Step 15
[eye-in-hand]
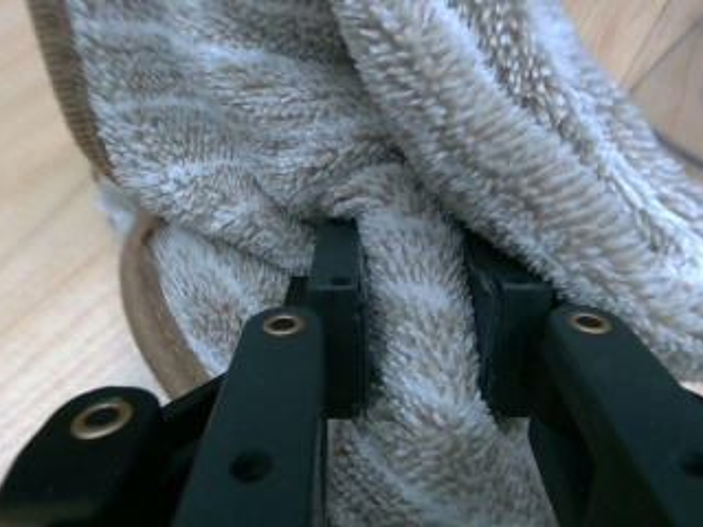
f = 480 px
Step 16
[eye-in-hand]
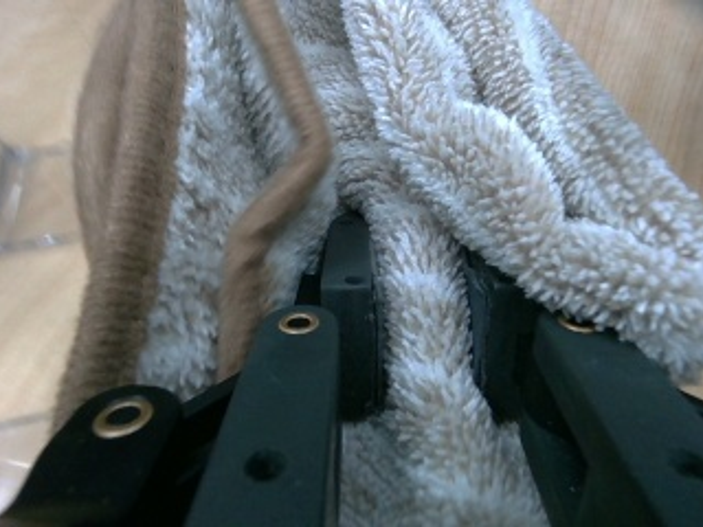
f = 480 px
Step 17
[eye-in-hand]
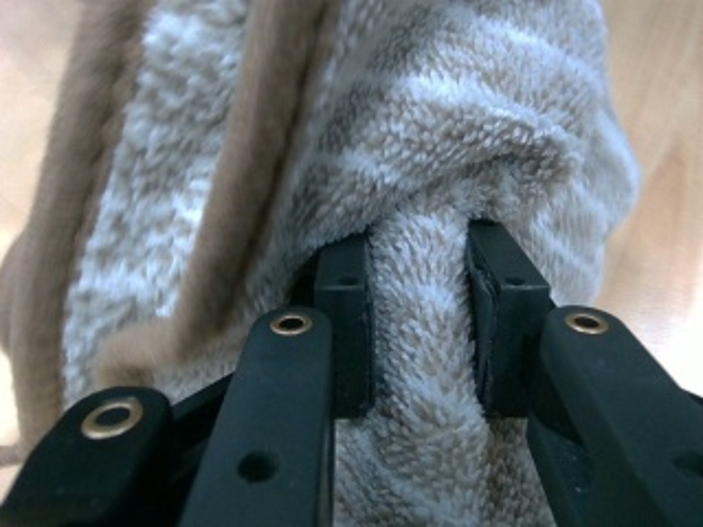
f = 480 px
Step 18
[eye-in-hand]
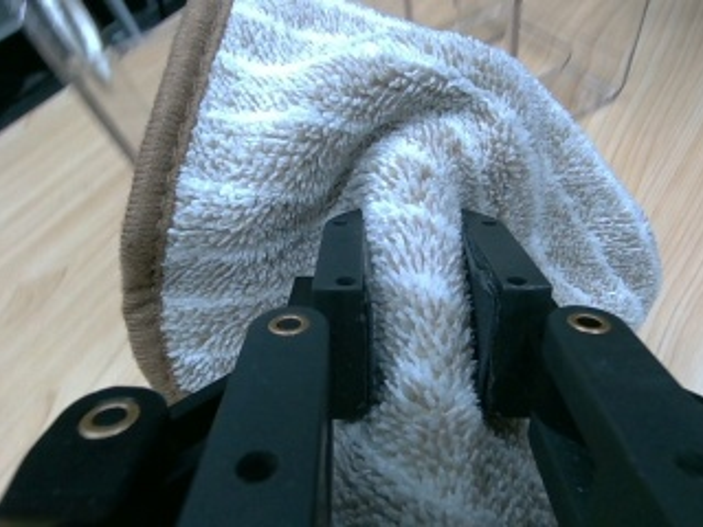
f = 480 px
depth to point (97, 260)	11 inches
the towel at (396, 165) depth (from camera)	4 inches
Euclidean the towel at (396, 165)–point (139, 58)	16 inches
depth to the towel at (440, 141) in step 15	3 inches
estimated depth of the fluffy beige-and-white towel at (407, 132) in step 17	4 inches
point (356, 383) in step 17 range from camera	3 inches
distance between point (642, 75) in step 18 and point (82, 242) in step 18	13 inches
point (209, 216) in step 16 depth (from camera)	4 inches
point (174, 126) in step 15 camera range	4 inches
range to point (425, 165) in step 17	4 inches
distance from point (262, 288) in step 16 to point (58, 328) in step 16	3 inches
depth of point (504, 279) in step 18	3 inches
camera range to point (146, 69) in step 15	4 inches
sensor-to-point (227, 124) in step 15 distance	4 inches
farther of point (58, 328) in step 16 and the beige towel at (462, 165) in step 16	Point (58, 328) in step 16
